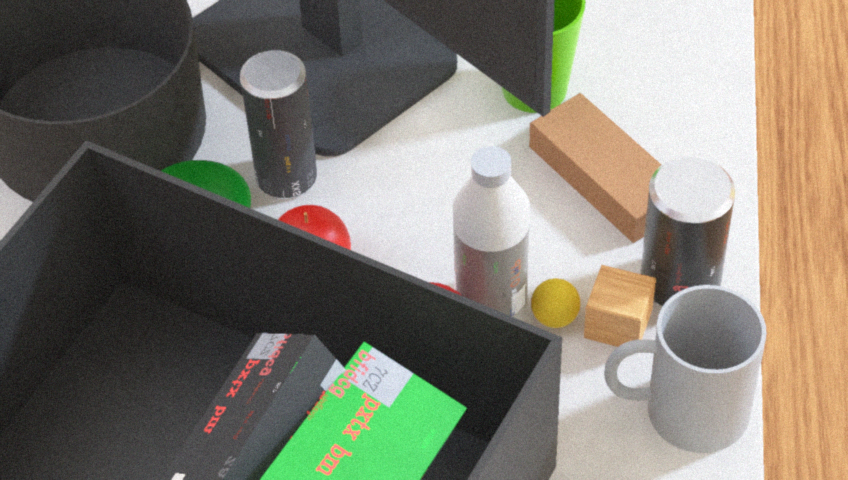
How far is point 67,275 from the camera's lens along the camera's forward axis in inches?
57.31

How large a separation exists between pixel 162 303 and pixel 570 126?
0.376 m

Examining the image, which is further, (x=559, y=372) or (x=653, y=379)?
(x=653, y=379)

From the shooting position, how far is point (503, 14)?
1.417 metres

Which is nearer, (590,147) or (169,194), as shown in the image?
(169,194)

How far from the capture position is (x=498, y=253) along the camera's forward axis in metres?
1.424

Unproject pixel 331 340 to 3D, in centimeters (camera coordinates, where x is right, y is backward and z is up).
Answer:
(-7.1, -144.2, -7.7)

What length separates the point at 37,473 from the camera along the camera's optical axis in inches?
56.31

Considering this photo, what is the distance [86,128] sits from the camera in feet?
4.954

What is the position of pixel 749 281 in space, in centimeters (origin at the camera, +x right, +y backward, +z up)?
(26.6, -152.7, -3.4)

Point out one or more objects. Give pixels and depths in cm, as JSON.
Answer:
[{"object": "box", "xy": [597, 161], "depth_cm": 156.9}, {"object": "bottle", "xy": [492, 235], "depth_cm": 140.7}]

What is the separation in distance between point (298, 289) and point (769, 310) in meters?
1.189

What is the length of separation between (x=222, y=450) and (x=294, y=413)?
0.055 m

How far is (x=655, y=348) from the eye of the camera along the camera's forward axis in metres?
1.379

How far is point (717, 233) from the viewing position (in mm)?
1436

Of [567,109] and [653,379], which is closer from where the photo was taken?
[653,379]

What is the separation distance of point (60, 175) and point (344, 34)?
0.363 meters

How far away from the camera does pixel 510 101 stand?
1651mm
